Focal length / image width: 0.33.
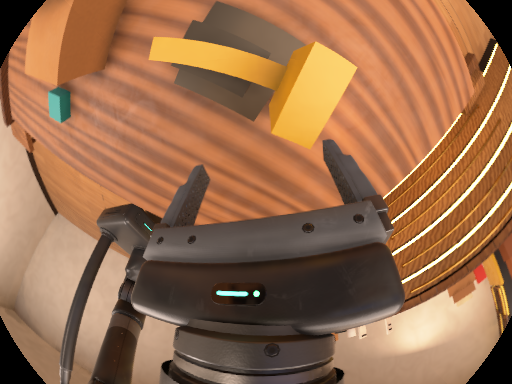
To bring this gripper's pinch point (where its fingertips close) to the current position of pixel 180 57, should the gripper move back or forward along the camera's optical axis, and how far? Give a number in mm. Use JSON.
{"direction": "back", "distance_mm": 80}

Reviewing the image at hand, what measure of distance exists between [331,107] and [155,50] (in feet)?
0.347

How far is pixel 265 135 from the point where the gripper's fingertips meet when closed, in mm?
131

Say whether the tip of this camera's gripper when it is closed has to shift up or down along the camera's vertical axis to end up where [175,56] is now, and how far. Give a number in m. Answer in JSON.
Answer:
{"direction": "up", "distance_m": 0.052}

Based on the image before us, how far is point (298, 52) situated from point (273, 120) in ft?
0.128

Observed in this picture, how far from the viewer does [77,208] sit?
1.883 metres

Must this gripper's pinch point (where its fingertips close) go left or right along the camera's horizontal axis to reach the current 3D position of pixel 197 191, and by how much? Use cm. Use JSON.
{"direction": "left", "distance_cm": 5.5}

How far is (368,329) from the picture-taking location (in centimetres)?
191.6

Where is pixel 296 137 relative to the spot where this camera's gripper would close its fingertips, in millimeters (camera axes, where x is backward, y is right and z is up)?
(86, 11, -7)

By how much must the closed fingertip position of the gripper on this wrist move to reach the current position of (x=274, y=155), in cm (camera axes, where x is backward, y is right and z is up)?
(-13.9, 2.7, 3.5)

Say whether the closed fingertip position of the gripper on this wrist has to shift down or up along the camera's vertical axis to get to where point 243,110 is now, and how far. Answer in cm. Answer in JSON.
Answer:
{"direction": "up", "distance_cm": 8.3}

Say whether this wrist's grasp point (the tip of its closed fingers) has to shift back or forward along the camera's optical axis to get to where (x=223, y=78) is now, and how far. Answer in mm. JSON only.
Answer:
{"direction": "back", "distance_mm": 38}

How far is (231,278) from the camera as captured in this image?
0.174ft

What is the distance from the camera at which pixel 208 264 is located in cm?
6.1

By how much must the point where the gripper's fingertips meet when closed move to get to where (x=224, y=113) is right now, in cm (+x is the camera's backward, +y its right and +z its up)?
(-9.1, -5.4, 9.3)

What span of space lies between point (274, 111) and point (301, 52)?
3.1cm

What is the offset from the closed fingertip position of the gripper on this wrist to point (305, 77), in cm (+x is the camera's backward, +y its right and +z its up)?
(10.3, 1.2, 1.2)

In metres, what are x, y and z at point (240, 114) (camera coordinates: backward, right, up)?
(-0.220, -0.021, 0.107)

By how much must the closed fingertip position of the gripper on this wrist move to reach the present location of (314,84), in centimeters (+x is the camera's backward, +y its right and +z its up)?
(10.2, 1.5, 1.0)

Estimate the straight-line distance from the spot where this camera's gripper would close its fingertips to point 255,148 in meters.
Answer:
0.139
